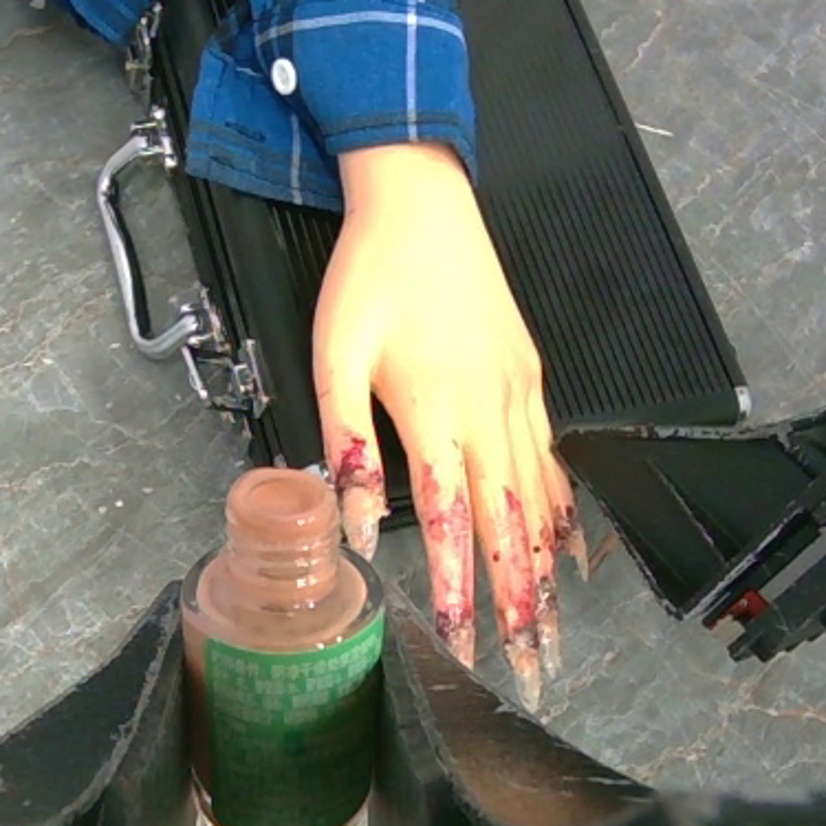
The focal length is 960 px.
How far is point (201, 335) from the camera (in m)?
0.396
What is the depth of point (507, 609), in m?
0.319
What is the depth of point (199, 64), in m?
0.385
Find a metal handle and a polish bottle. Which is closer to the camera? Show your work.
Metal handle: at (150, 144), depth ≈ 43.0 cm
Polish bottle: at (280, 595), depth ≈ 10.6 cm
Depths: 10.6 < 43.0
Closer: polish bottle
